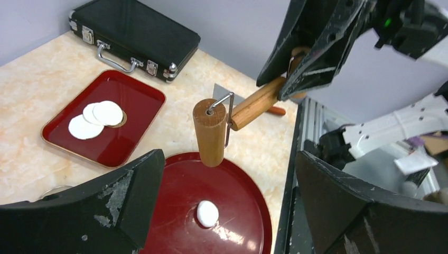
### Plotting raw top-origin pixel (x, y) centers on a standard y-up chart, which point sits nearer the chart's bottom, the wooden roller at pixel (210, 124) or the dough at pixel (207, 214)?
the wooden roller

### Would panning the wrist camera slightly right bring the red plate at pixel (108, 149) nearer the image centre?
no

